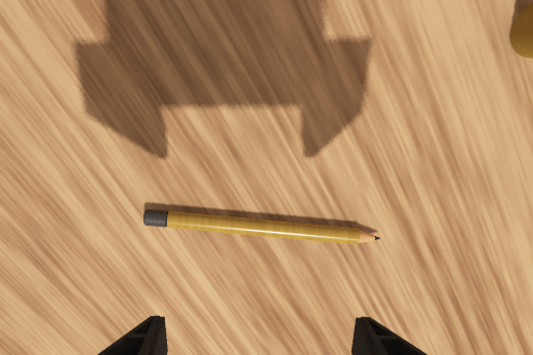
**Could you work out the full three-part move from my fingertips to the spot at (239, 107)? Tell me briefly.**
Move 0.9 cm to the left, 6.6 cm up and 9.2 cm forward.

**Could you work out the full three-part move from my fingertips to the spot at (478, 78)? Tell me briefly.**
Move 10.4 cm to the right, 7.9 cm up and 9.1 cm forward.

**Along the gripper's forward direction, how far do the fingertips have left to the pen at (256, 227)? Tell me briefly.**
Approximately 8.5 cm.

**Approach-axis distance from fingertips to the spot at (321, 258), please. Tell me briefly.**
Approximately 9.4 cm.

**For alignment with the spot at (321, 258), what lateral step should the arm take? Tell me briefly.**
About 3.9 cm to the right.

